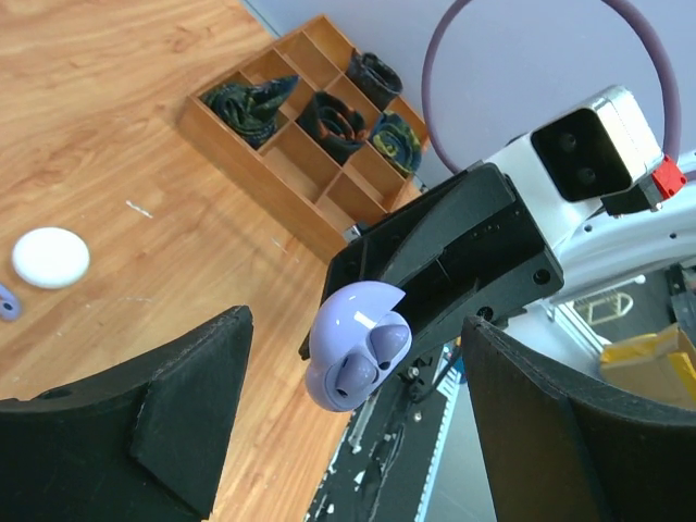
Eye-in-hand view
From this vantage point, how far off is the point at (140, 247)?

~15.2 inches

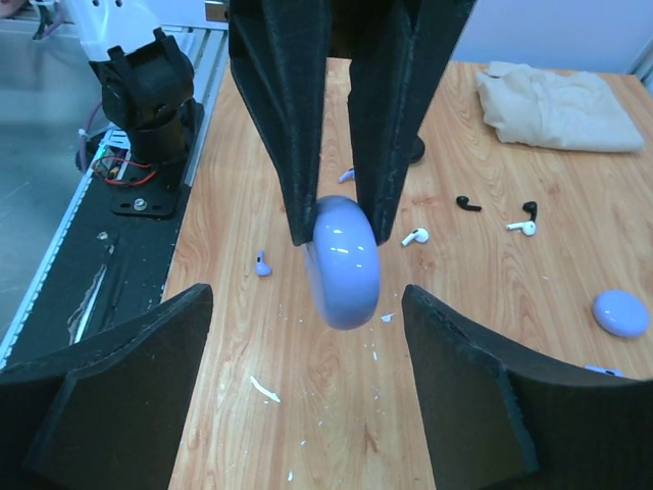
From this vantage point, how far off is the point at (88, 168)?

~18.9 inches

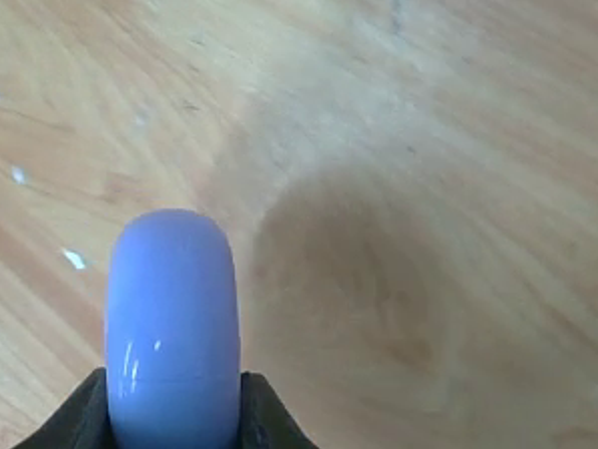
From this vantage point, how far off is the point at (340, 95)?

~6.0 inches

